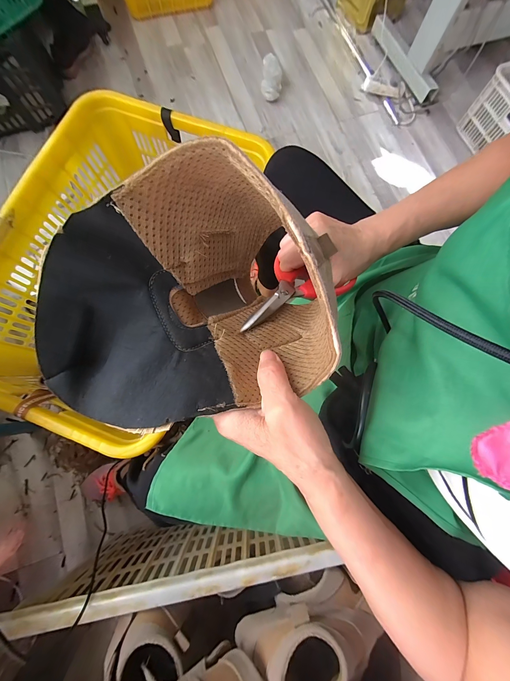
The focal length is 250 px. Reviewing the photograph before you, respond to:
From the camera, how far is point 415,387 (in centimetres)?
19.1

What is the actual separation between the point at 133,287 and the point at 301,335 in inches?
5.75

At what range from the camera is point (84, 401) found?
0.641ft

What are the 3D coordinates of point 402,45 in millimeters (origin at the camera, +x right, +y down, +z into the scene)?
(673, -1348, 1151)

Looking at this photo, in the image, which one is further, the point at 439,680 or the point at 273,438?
the point at 439,680

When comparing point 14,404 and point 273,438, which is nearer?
point 273,438

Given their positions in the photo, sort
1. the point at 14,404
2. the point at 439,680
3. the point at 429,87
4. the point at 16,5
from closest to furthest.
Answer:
the point at 439,680 < the point at 14,404 < the point at 16,5 < the point at 429,87

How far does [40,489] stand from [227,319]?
3.279 ft

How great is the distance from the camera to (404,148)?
1.111m

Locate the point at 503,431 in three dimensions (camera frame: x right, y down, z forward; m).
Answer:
(0.101, 0.037, 0.102)

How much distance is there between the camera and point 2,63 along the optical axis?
0.929 meters

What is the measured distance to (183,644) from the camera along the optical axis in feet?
1.136

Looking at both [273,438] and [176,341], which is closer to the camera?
[273,438]

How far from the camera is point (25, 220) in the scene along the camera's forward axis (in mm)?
590

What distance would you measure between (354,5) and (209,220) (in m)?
2.014

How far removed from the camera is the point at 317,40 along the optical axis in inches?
49.81

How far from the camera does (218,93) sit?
1.193 m

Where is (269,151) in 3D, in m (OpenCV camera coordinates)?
(0.034, -0.452, 0.602)

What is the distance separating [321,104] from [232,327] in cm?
145.1

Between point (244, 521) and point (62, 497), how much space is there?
30.49 inches

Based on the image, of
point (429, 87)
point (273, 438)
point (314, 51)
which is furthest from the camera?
point (314, 51)

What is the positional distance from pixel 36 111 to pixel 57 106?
9.0 centimetres

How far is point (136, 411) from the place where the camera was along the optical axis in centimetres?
18.5
